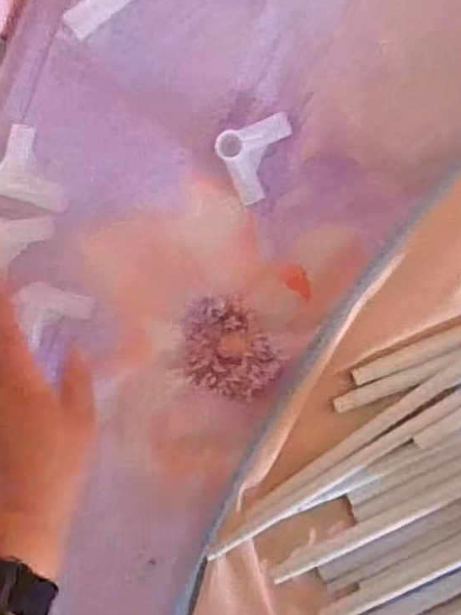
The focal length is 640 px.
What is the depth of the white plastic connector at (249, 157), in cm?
43.7
